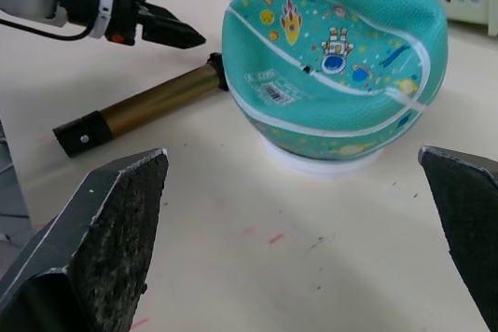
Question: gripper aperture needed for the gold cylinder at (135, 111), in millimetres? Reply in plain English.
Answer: Width-wise, the gold cylinder at (135, 111) comes in at 28 mm.

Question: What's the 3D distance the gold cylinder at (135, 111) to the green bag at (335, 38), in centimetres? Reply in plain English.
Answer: The gold cylinder at (135, 111) and the green bag at (335, 38) sit about 19.9 cm from each other.

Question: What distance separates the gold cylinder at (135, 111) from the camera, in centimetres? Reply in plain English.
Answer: The range from the camera to the gold cylinder at (135, 111) is 35.5 cm.

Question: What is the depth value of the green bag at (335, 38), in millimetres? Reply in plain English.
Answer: The green bag at (335, 38) has a depth from the camera of 289 mm.

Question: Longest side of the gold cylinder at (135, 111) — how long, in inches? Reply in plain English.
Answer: The longest measurement of the gold cylinder at (135, 111) is around 5.0 in.

